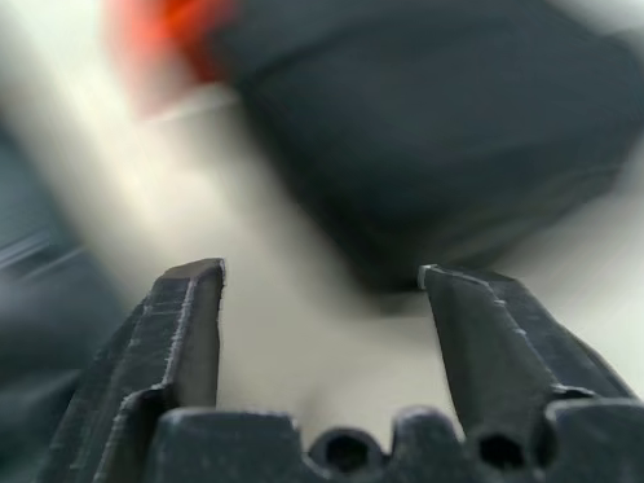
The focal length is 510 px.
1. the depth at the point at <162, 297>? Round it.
8 centimetres
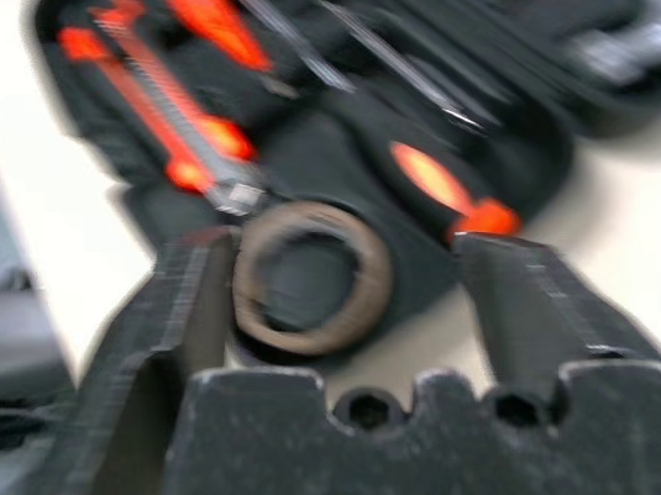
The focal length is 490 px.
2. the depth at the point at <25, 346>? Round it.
37 centimetres
